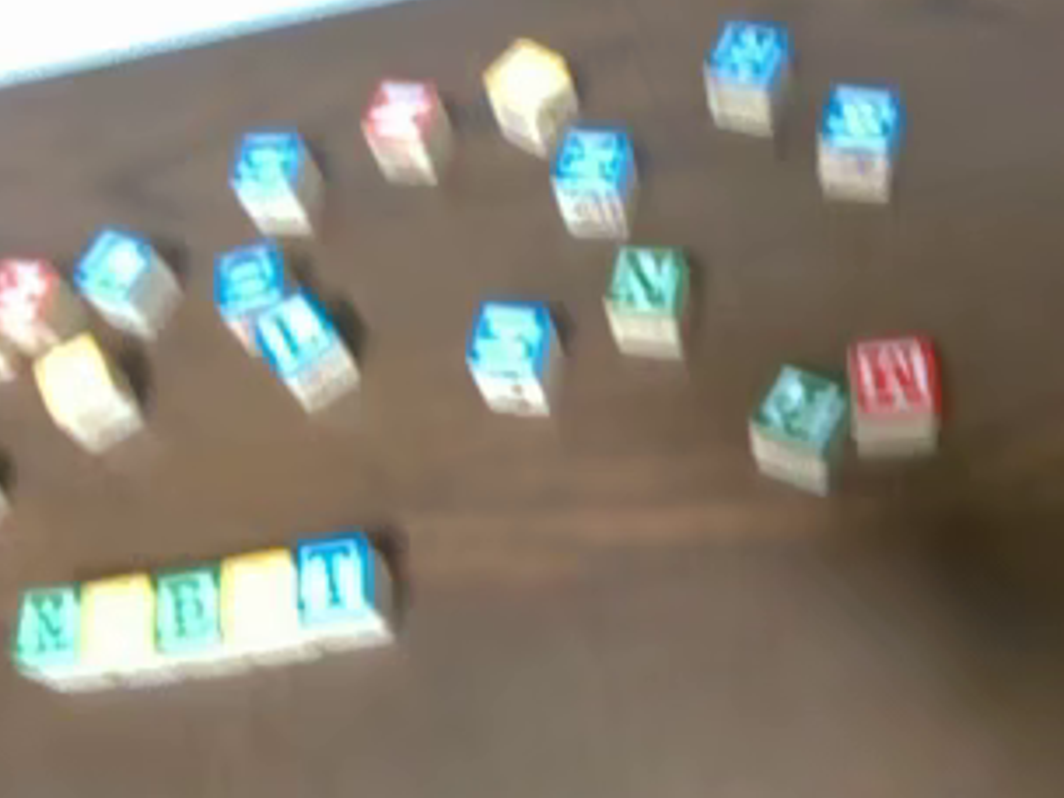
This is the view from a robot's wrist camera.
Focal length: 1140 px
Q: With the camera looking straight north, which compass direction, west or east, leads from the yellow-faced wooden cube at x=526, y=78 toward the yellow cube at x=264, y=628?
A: West.
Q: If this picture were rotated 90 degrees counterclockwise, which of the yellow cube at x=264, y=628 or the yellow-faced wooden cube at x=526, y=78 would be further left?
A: The yellow-faced wooden cube.
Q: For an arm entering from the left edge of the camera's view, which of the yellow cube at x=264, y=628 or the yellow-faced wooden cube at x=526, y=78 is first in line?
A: The yellow cube.
